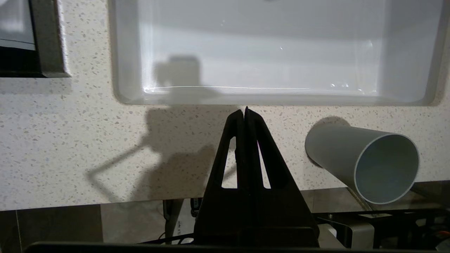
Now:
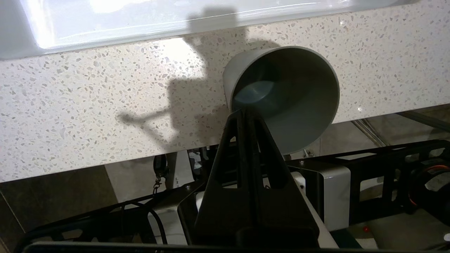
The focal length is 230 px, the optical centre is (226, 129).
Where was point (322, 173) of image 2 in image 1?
[351, 226]
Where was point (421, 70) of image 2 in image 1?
[439, 152]
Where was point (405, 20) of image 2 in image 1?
[429, 116]
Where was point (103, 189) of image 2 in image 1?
[94, 226]
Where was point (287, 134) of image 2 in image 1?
[373, 189]
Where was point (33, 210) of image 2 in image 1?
[35, 240]
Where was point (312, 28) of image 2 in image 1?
[369, 113]
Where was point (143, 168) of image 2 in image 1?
[139, 207]
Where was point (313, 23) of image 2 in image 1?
[370, 110]
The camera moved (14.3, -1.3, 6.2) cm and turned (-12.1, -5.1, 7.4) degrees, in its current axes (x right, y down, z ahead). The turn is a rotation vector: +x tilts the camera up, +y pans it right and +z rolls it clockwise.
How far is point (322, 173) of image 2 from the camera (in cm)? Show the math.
Same point in image 1: (351, 226)
Lens distortion: small
Corrected for the turn = (351, 226) rotated by (12.1, 5.1, -7.4) degrees = (379, 159)
Parallax in x = 379 − 322 = 57 px
Pixels from centre = 379 − 226 = 153 px
Depth = (focal length × move right − pixels from centre × move ahead) ÷ parallax = (230 × 14.3 − 153 × 6.2) ÷ 57 = (3289 − 948.6) ÷ 57 = 2340.4 ÷ 57 = 41.1 cm
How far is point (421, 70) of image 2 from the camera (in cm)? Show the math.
Same point in image 1: (439, 152)
Lens distortion: small
Corrected for the turn = (439, 152) rotated by (12.1, 5.1, -7.4) degrees = (482, 71)
Parallax in x = 482 − 421 = 61 px
Pixels from centre = 482 − 226 = 256 px
Depth = (focal length × move right − pixels from centre × move ahead) ÷ parallax = (230 × 14.3 − 256 × 6.2) ÷ 61 = (3289 − 1587.2) ÷ 61 = 1701.8 ÷ 61 = 27.9 cm
